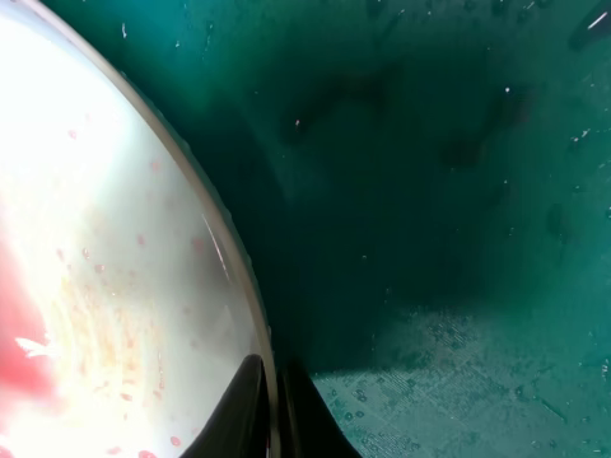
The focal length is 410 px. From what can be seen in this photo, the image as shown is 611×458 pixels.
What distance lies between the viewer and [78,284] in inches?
3.96

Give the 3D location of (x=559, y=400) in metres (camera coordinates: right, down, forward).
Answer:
(0.054, 0.037, 0.093)

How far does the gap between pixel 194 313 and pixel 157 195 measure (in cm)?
2.9

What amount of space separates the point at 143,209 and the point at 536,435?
0.102 metres

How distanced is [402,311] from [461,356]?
0.66 inches

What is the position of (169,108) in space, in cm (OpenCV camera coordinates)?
(-2.8, -2.5, 8.4)

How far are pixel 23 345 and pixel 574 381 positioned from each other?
0.453ft

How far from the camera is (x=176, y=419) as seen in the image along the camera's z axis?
10.8 cm

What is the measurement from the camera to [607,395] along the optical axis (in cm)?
9.1

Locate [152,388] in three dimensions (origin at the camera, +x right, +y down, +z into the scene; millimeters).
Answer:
(-41, 42, 106)

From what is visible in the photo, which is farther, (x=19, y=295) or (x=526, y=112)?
(x=19, y=295)

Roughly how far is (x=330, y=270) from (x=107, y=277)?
5.5 centimetres

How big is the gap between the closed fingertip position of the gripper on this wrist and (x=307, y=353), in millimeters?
11

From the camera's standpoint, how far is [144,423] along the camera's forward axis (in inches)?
4.39

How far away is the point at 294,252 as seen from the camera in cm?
9.0

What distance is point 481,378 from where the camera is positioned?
0.309 feet

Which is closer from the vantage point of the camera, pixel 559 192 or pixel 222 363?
pixel 559 192

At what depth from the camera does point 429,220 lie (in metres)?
0.084

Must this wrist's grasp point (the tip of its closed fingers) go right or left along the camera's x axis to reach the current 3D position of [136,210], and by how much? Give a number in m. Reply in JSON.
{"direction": "left", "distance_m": 0.030}

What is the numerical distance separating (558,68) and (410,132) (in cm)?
2.5

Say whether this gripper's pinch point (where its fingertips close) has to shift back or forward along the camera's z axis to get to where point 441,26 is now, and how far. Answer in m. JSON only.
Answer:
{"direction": "back", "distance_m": 0.022}

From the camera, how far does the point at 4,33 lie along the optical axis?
0.272 feet

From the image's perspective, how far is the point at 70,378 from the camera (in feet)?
0.366

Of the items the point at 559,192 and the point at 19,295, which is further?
the point at 19,295

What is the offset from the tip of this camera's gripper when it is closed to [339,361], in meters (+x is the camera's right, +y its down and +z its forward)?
(0.016, -0.003, 0.004)
